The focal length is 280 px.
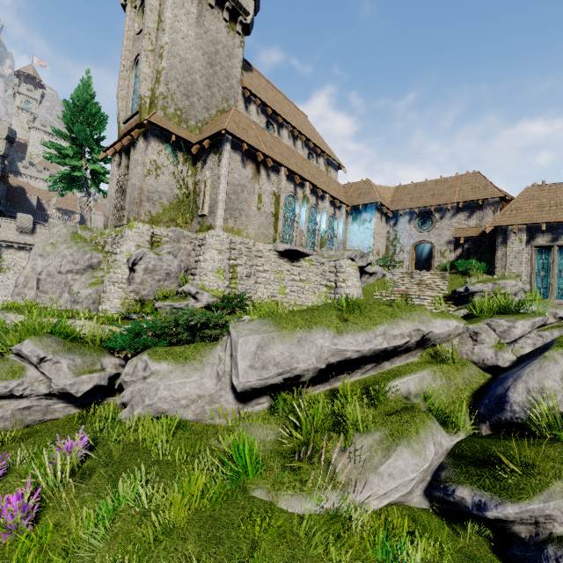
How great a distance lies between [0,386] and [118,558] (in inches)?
179

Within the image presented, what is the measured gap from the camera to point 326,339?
6.79 m

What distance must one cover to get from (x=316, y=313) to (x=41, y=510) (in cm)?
634

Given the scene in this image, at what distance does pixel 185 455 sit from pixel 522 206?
2485cm

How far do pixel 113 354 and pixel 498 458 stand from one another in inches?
359

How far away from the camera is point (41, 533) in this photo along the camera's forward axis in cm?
400

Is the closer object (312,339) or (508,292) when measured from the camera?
(312,339)

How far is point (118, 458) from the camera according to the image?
5473mm

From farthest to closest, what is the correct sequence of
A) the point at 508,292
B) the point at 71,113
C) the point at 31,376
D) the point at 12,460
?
the point at 71,113 → the point at 508,292 → the point at 31,376 → the point at 12,460

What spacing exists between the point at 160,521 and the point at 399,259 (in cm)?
2685

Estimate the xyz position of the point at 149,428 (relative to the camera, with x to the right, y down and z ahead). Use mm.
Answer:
(-2886, 3212, 6137)

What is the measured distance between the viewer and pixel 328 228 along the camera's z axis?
25688mm

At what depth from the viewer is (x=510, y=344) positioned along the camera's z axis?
838 cm

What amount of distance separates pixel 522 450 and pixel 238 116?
2067cm

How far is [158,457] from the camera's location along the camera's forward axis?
221 inches

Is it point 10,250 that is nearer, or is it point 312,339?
point 312,339

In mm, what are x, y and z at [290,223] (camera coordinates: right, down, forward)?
(688, -4289, 20953)

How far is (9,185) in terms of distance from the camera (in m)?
61.7

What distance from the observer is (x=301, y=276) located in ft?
61.7

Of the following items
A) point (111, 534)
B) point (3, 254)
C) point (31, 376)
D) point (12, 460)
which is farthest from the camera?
point (3, 254)

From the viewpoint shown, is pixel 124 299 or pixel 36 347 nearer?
pixel 36 347

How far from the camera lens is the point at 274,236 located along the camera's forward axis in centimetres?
1988

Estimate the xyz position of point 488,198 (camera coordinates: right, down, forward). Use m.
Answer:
(16.54, -6.64, 22.47)
